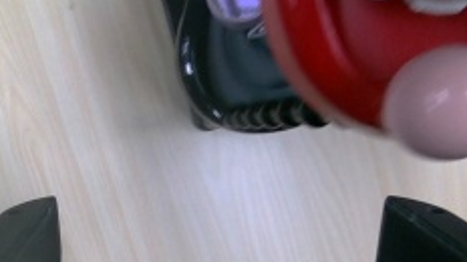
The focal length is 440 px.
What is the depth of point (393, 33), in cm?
14.3
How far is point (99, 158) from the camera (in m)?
0.445
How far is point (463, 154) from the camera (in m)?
0.116
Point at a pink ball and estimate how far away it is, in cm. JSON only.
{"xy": [451, 101], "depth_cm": 11.1}
